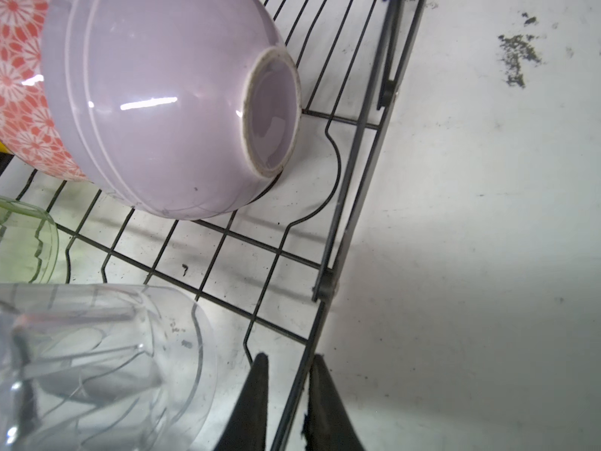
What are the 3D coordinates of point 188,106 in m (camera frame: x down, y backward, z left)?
(-0.034, -0.075, 0.034)

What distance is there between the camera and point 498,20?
0.197m

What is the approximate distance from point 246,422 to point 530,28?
0.288 m

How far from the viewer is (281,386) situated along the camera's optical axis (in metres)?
0.142

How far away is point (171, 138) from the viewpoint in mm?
78

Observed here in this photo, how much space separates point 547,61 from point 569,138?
59 millimetres

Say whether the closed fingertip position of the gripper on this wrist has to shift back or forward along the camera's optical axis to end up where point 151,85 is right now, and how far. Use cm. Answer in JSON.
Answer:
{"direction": "back", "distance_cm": 2.4}

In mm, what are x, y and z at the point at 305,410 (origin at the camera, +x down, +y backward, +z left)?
(93, -137, -2)

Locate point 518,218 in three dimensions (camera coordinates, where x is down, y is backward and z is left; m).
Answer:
(-0.004, -0.154, -0.127)

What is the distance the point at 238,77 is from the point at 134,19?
0.032 m

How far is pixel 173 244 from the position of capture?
6.61 inches

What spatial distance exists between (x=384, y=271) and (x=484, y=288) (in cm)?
5.3

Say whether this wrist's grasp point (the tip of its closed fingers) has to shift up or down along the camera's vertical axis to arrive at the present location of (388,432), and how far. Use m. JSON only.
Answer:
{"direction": "down", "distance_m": 0.049}

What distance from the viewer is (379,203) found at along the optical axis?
16.4 cm

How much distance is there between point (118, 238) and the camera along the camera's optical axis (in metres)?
0.172

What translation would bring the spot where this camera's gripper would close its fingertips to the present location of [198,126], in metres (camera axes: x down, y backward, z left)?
(-0.078, 0.017, 0.027)

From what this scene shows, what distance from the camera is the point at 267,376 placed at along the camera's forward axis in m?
0.083

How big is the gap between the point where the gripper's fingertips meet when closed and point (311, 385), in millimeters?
18

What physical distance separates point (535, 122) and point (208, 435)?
267mm

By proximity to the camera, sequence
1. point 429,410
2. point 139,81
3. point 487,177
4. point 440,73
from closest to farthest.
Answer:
point 139,81, point 429,410, point 487,177, point 440,73

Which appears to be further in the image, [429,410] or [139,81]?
[429,410]

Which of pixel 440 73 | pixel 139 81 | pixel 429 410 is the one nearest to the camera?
pixel 139 81

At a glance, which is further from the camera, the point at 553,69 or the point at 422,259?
the point at 553,69

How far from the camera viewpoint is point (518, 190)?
6.23 inches

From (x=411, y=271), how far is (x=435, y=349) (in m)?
0.039

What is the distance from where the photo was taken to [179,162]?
82 mm

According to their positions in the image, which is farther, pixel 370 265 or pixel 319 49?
pixel 319 49
